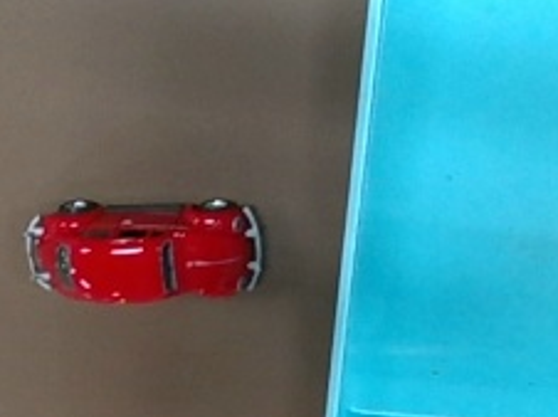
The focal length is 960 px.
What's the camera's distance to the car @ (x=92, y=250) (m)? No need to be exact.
About 0.46 m.
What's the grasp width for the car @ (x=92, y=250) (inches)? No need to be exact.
About 2 in.
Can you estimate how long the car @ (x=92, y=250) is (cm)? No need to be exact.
About 12 cm.
